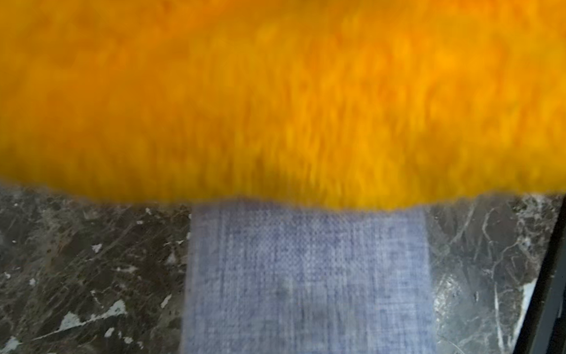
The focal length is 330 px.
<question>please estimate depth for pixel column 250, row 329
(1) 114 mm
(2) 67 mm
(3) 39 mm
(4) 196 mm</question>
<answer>(2) 67 mm</answer>
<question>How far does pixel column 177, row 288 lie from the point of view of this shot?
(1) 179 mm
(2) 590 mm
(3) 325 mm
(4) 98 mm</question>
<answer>(1) 179 mm</answer>
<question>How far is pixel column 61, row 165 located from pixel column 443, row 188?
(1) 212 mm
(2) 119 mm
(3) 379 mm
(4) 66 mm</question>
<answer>(4) 66 mm</answer>
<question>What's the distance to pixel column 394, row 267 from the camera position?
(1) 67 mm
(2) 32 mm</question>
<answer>(1) 67 mm</answer>
